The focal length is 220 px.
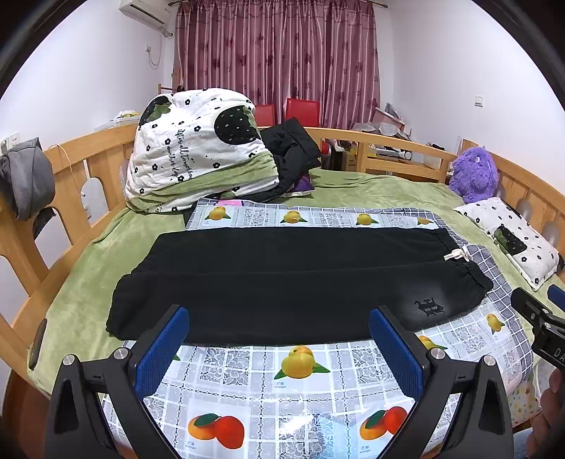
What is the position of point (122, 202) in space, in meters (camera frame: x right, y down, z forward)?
(-0.689, -0.187, 0.762)

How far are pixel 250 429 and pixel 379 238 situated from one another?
1.899 ft

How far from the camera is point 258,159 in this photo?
2.409 ft

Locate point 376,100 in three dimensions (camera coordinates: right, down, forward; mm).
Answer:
(1169, -1743, 1980)

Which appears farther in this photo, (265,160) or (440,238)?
(265,160)

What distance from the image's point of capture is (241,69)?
5.799 ft

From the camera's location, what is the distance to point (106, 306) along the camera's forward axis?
37.5cm

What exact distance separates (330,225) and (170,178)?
0.608 metres

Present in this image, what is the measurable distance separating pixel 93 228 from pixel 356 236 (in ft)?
2.984

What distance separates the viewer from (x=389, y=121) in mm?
1767

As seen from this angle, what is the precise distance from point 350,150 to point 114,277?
6.514ft

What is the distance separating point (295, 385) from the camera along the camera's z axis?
28.0cm

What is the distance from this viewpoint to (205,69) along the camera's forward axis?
5.677 feet

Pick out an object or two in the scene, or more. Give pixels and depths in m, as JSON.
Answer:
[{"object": "white drawstring", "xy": [456, 255], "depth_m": 0.484}, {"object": "glossy fruit-printed plastic sheet", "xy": [300, 395], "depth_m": 0.265}, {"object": "black fleece pants", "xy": [283, 279], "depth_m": 0.446}]

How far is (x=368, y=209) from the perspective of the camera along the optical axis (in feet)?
2.544

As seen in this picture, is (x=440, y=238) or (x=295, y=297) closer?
(x=295, y=297)

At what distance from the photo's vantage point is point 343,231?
24.42 inches

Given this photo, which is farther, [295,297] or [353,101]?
[353,101]
